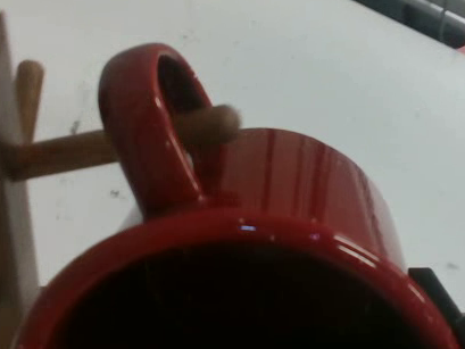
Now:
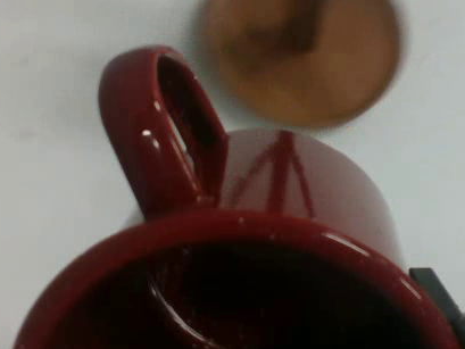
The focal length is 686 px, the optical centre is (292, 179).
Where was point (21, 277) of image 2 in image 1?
out of view
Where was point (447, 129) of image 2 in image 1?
out of view
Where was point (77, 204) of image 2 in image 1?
out of view
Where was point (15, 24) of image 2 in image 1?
out of view
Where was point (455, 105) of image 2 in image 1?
out of view
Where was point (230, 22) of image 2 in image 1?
out of view
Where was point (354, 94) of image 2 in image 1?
out of view
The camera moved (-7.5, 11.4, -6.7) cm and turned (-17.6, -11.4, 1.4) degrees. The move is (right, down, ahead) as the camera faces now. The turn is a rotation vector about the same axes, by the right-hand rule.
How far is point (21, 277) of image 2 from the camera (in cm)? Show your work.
Match in image 1: out of view, so can't triangulate
Depth ~ 45.0 cm
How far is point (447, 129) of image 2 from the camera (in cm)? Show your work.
Match in image 1: out of view, so can't triangulate
Depth ~ 50.0 cm
